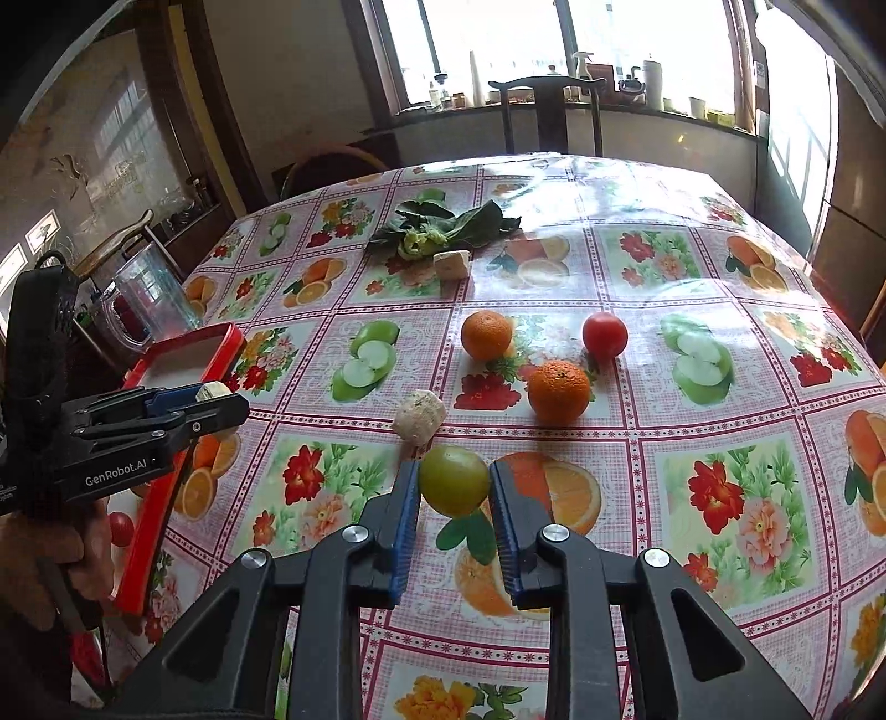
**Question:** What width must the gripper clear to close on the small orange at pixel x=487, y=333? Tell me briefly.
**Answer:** That'd be about 3.4 centimetres.

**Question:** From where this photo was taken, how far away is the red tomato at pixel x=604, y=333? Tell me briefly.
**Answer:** It's 20.5 centimetres away.

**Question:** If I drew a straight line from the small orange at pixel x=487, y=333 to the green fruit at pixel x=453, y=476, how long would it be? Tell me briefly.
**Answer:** Close to 12.9 centimetres.

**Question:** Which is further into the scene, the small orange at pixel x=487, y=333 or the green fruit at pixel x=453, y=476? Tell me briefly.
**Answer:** The small orange, I'd say.

